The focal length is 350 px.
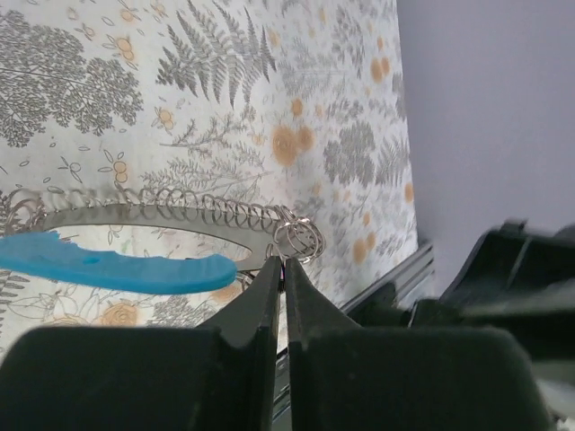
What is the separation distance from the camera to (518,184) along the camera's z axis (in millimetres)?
637

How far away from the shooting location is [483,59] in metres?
0.63

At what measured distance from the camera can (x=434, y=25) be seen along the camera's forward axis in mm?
662

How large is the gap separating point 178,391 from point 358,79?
0.57 metres

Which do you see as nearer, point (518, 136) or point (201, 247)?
point (201, 247)

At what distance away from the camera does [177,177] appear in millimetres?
306

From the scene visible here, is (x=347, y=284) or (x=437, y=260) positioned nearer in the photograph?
(x=347, y=284)

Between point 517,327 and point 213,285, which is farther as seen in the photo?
point 517,327

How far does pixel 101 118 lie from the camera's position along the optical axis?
25.8 cm

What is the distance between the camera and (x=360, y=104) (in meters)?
0.55

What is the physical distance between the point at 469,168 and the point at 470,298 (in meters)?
0.59

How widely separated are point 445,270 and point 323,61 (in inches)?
21.13

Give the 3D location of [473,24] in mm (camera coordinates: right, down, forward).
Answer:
(333, -353, 624)

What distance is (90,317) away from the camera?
0.25 m

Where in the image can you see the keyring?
(308, 237)

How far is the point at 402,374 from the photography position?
32 mm

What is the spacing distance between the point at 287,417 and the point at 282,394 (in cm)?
3.0

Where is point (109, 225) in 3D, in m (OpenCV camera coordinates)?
(-0.136, 0.004, 0.263)
